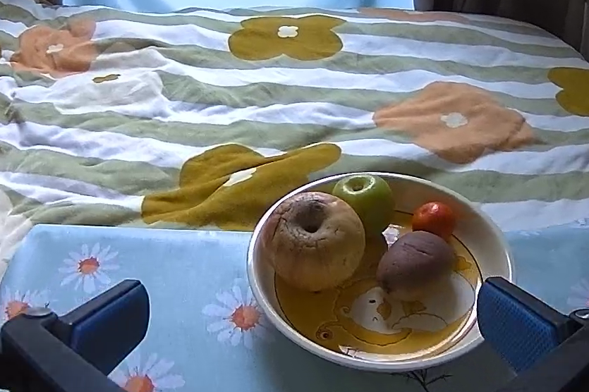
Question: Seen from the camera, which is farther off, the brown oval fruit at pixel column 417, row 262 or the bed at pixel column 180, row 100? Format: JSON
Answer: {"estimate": "bed"}

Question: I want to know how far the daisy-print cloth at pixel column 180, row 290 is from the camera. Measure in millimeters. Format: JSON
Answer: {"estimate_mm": 396}

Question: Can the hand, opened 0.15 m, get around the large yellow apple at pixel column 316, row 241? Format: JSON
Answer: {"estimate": true}

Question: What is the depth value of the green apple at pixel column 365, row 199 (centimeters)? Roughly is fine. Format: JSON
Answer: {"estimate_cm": 41}

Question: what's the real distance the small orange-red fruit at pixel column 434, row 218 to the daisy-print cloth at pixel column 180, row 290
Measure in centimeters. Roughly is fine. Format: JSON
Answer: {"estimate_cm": 21}

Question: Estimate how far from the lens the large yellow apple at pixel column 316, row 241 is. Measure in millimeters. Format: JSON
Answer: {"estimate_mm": 356}

